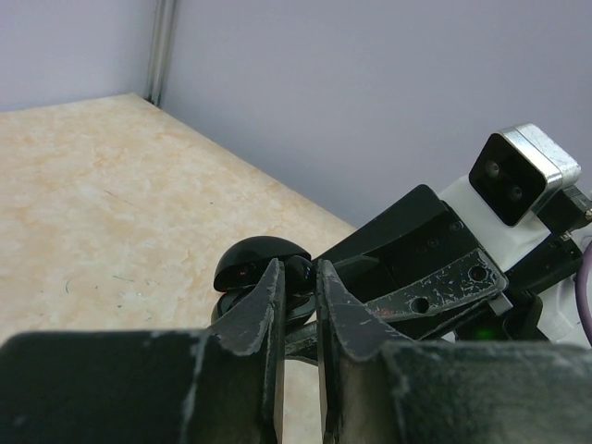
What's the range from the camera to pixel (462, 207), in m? approximately 0.205 m
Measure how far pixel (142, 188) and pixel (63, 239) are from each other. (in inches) approximately 5.8 in
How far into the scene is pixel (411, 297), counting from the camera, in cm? approximately 17.8 cm
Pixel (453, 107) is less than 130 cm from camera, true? yes
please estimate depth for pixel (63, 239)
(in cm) approximately 42.5 cm
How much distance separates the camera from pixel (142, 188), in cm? approximately 54.8 cm
